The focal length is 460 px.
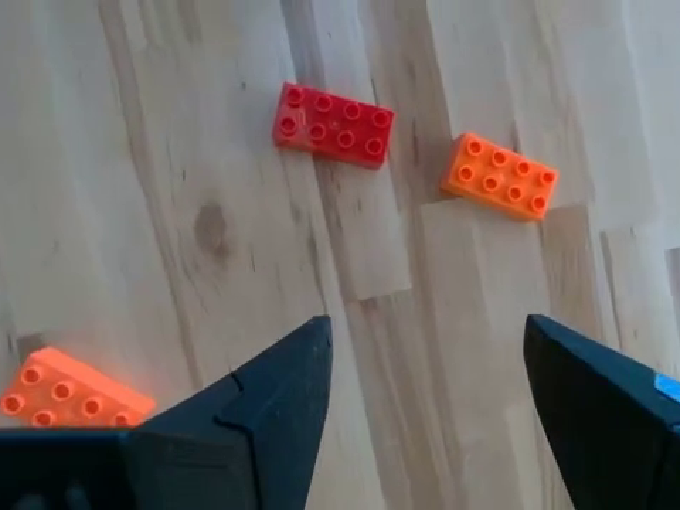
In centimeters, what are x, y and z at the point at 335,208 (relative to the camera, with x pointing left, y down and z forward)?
(0.2, -2.7, 27.5)

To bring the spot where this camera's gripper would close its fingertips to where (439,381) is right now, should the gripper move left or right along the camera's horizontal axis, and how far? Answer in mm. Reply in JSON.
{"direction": "right", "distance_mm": 40}

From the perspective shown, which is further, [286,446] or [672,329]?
[672,329]

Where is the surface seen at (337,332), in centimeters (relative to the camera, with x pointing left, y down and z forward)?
(0.0, 4.6, 27.5)

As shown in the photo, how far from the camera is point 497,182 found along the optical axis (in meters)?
0.26

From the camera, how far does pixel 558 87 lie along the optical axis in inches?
11.21

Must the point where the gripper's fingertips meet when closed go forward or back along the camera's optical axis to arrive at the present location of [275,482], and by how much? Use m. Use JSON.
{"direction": "back", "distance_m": 0.037}

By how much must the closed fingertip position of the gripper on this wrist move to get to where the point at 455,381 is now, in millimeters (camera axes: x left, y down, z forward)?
(-50, 60, 173)

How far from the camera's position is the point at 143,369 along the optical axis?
268mm

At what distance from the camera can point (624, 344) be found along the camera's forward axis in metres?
0.29

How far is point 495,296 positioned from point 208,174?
187 mm

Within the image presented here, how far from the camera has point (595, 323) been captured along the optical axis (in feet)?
0.94

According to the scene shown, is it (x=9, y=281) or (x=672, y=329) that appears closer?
(x=9, y=281)

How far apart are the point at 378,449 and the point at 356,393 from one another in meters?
0.04

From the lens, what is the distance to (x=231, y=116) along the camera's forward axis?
27.1cm

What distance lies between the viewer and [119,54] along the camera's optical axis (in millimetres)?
267

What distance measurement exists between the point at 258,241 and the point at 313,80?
101 millimetres

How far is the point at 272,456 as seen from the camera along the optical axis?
0.07m

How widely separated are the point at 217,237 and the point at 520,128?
0.650ft

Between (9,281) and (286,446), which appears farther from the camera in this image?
(9,281)

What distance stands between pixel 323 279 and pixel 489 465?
158 millimetres

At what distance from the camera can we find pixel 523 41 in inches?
11.14

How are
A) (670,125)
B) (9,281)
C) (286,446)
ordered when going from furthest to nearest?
(670,125)
(9,281)
(286,446)

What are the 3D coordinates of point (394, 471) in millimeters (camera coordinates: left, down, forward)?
(-34, 132, 277)

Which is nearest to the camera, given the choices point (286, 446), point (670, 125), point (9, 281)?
point (286, 446)

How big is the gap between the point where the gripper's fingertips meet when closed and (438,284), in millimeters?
176
